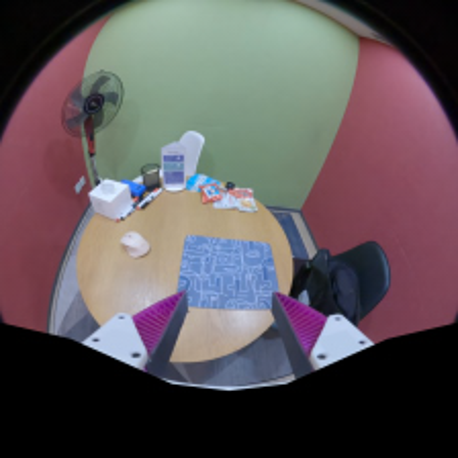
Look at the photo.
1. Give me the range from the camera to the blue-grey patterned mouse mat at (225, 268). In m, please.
0.539 metres.
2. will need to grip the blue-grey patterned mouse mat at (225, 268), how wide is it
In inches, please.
11.7 inches.
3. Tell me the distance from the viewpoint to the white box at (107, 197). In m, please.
0.528 metres.
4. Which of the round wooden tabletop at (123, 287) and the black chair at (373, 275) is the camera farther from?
The black chair.
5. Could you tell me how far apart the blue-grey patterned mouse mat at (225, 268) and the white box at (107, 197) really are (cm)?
49.0 centimetres.
